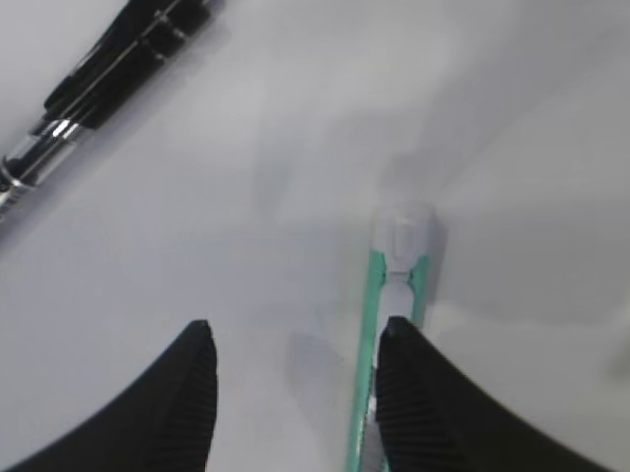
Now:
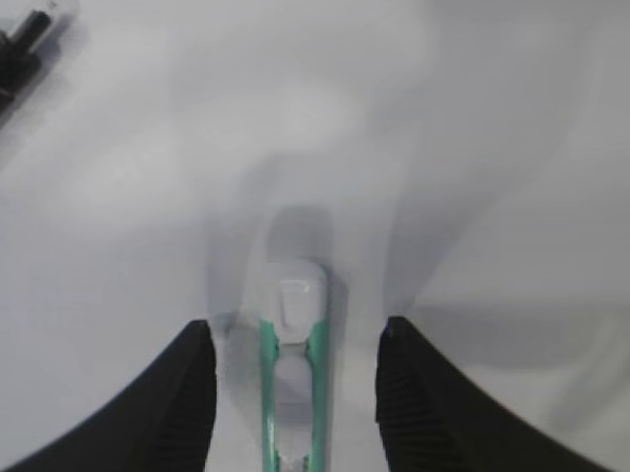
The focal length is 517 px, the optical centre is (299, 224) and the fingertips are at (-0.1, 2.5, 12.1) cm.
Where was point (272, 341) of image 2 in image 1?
[381, 269]
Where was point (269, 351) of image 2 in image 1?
[377, 277]
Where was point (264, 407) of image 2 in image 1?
[363, 334]
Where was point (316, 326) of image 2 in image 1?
[420, 259]
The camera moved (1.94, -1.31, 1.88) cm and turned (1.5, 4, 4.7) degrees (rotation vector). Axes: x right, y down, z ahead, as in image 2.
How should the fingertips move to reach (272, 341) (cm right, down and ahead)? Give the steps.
Same point in image 1: (381, 269)
Lens distortion: small
With the camera's turn undone = (381, 269) rotated by (-1.5, -4, -4.7) degrees = (348, 277)
Disparity in x = 348 − 272 = 76 px
Pixels from centre = 348 − 299 = 49 px
Depth = (focal length × move right − pixels from centre × move ahead) ÷ disparity = (517 × 1.94 − 49 × 1.88) ÷ 76 = (1002.98 − 92.12) ÷ 76 = 910.86 ÷ 76 = 12.0 cm
Right of the camera = (x − centre x) × depth ÷ focal length = (272 − 299) × 12.0 ÷ 517 = -0.6 cm
Down from the camera = (y − centre y) × depth ÷ focal length = (341 − 224) × 12.0 ÷ 517 = 2.7 cm
Offset = (right, down, depth) − fingertips = (-0.6, 2.7, 12.0) − (-0.1, 2.5, 12.1) = (-0.5, 0.2, -0.1) cm
Between the fingers? yes
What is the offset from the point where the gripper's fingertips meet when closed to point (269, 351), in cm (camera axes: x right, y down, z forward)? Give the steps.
Same point in image 1: (377, 277)
Lens distortion: small
With the camera's turn undone = (377, 277) rotated by (-1.5, -4, -4.7) degrees = (345, 285)
Disparity in x = 345 − 269 = 76 px
Pixels from centre = 345 − 299 = 46 px
Depth = (focal length × move right − pixels from centre × move ahead) ÷ disparity = (517 × 1.94 − 46 × 1.88) ÷ 76 = (1002.98 − 86.48) ÷ 76 = 916.5 ÷ 76 = 12.1 cm
Right of the camera = (x − centre x) × depth ÷ focal length = (269 − 299) × 12.1 ÷ 517 = -0.7 cm
Down from the camera = (y − centre y) × depth ÷ focal length = (351 − 224) × 12.1 ÷ 517 = 3.0 cm
Offset = (right, down, depth) − fingertips = (-0.7, 3.0, 12.1) − (-0.1, 2.5, 12.1) = (-0.6, 0.5, 0.0) cm
Between the fingers? yes
